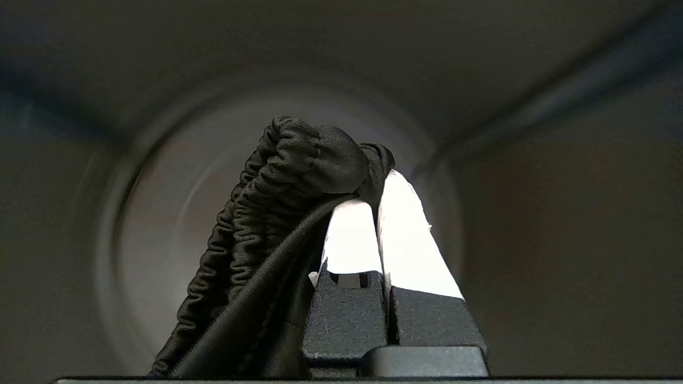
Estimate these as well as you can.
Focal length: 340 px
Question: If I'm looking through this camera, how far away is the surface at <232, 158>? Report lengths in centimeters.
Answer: The depth is 68.6 cm.

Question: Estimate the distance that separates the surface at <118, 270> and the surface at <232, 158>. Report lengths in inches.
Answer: 11.0 in or so.

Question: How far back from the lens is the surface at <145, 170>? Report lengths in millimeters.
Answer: It's 642 mm away.

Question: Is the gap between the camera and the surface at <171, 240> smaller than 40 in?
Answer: Yes

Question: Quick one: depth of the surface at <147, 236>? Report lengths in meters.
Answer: Roughly 0.631 m.

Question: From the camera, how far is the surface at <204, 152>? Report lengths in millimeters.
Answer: Approximately 670 mm.

